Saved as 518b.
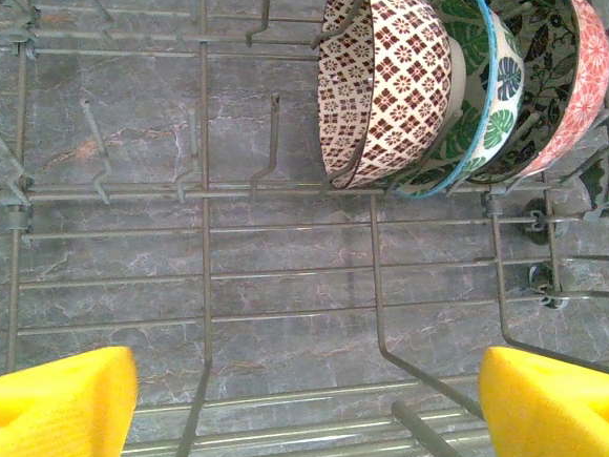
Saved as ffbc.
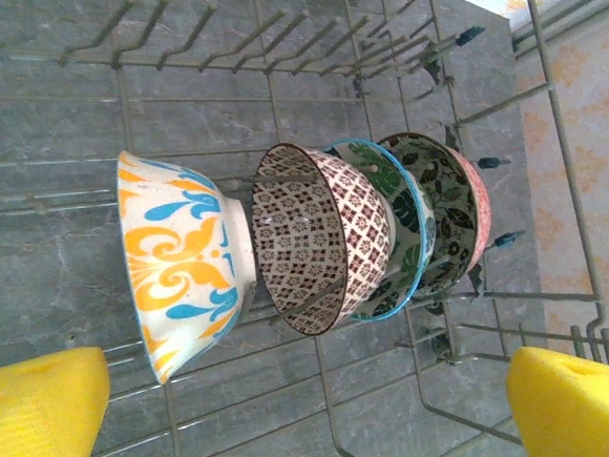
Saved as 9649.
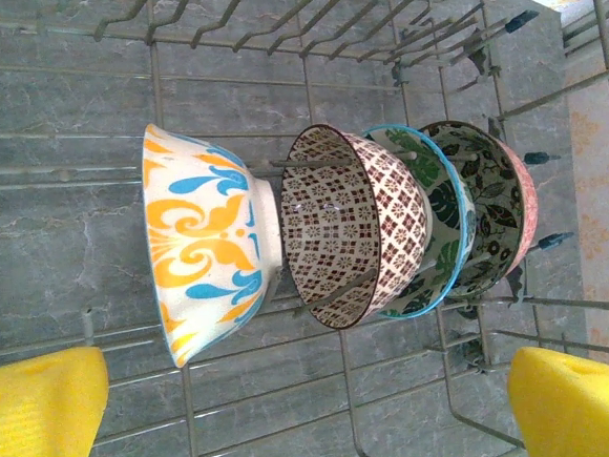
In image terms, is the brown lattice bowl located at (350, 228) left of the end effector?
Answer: No
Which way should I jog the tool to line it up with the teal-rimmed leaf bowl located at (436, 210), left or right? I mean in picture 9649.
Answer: right
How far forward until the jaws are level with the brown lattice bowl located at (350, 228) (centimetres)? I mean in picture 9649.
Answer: 18.0
